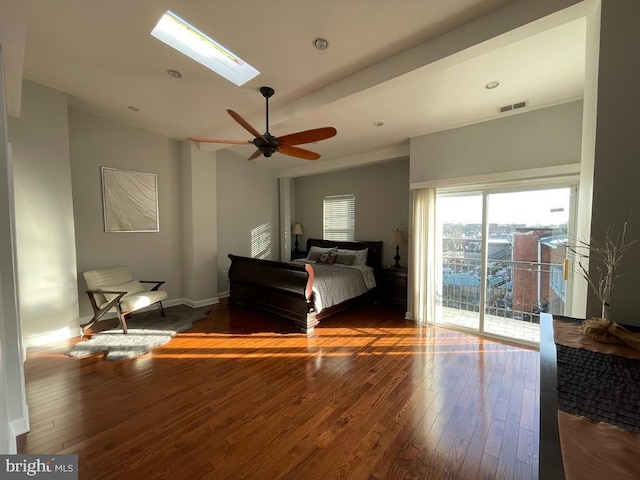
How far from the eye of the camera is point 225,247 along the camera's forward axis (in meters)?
5.46

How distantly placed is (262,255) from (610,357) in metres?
5.71

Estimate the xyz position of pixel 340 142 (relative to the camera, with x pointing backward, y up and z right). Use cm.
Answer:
(-442, 162, 34)

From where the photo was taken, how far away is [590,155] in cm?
172

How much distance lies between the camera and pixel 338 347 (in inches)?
125

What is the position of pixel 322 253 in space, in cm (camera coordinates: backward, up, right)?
(-558, -28, 5)

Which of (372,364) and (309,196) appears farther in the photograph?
(309,196)

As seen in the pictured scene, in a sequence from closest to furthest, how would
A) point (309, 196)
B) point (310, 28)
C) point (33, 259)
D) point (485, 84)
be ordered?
point (310, 28) → point (485, 84) → point (33, 259) → point (309, 196)

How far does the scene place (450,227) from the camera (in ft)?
12.8

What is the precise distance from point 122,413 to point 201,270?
299 centimetres

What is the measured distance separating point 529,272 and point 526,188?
40.7 inches

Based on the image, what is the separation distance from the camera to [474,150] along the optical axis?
3.46m

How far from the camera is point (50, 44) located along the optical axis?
238 centimetres

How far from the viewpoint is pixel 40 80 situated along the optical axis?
118 inches

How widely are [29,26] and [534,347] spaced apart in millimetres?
5764

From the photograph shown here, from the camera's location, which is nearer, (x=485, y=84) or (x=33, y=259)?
(x=485, y=84)

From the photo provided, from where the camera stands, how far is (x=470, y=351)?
306 cm

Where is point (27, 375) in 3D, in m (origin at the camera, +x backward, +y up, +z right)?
(-2.52, -1.28, -2.77)

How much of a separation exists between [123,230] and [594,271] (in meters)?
5.42

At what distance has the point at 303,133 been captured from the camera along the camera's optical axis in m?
2.60

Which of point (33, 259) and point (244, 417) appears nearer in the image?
point (244, 417)

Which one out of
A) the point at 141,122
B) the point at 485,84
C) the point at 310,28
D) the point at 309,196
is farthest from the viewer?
the point at 309,196

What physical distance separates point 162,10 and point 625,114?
3.13 metres
